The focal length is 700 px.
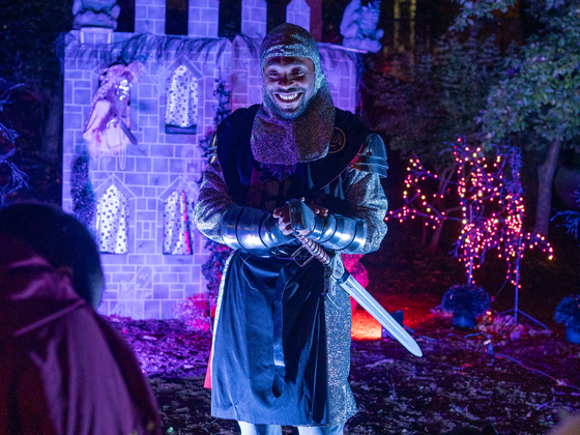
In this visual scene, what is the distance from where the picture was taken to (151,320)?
981 centimetres

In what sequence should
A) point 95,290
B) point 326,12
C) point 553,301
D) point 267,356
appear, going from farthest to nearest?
1. point 326,12
2. point 553,301
3. point 267,356
4. point 95,290

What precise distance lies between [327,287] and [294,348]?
292 mm

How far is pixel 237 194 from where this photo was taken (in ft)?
9.97

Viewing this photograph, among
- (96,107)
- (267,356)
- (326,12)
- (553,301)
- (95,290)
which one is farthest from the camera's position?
(326,12)

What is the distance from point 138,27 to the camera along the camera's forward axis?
32.2 feet

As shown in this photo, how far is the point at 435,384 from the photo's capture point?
279 inches

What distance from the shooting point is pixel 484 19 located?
20.3 metres

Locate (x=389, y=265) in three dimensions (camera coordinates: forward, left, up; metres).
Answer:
(17.69, -2.51, -1.22)

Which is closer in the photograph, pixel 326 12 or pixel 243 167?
pixel 243 167

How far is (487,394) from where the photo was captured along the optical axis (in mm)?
6771

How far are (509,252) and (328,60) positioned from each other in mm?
3790

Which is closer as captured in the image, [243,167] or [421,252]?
[243,167]

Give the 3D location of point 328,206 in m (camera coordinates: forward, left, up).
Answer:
(2.97, -0.16, 0.04)

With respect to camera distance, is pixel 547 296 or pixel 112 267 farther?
pixel 547 296

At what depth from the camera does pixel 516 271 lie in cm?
966

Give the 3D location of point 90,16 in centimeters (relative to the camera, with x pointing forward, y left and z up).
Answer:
(975, 275, 277)

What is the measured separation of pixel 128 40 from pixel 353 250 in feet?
25.5

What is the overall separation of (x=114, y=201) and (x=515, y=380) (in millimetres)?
5759

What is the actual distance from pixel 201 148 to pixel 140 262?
1827 mm

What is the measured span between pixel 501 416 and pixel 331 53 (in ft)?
19.8

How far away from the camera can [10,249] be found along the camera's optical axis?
3.95 feet

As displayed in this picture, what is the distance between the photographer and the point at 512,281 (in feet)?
47.3
